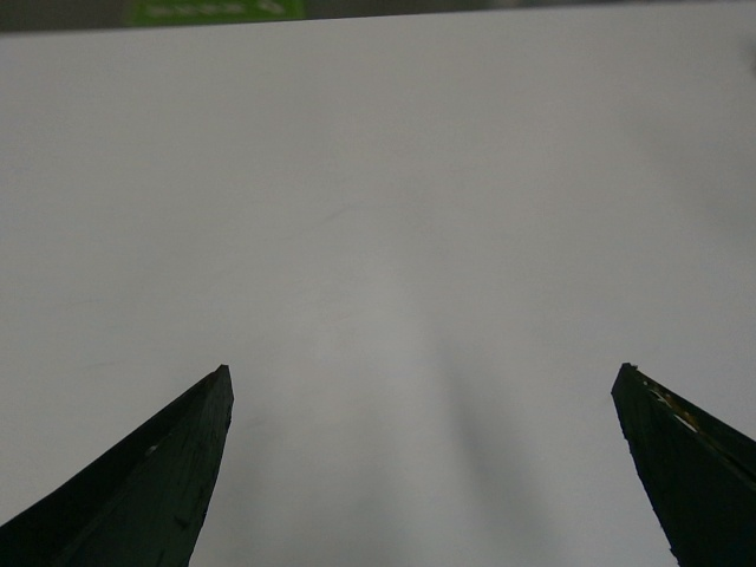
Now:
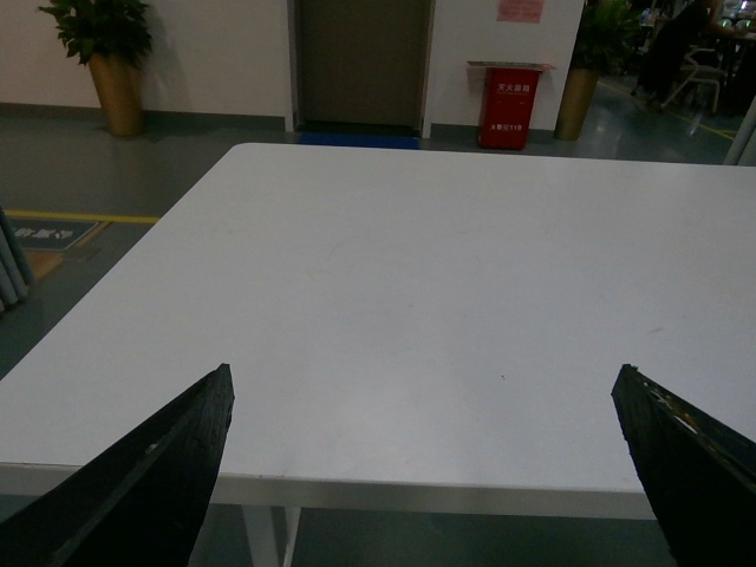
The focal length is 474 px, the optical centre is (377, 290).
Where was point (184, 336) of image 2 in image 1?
hidden
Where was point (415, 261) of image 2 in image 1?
[373, 282]
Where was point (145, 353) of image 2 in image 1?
out of view
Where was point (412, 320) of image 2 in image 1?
[387, 421]
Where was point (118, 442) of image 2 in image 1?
on the gripper
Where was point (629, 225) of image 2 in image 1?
[659, 107]
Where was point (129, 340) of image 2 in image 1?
out of view
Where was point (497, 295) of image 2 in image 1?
[499, 327]
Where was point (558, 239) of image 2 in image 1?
[565, 171]
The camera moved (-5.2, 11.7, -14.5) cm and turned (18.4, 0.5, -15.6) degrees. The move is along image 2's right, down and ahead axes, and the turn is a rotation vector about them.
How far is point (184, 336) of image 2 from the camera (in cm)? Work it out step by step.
In image 1: hidden, so can't triangulate
Estimated depth ≈ 33.1 cm
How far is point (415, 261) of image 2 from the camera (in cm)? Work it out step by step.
In image 1: (373, 282)
Lens distortion: small
Corrected for the turn = (373, 282) rotated by (-18.4, -0.5, 15.6) degrees = (350, 435)
Shift in y = 435 - 261 = 174 px
Pixels from centre = 435 - 290 = 145 px
Depth = (focal length × move down - pixels from centre × move ahead) / shift = (474 × 11.7 - 145 × (-14.5)) / 174 = (5545.8 - (-2102.5)) / 174 = 7648.3 / 174 = 44.0 cm
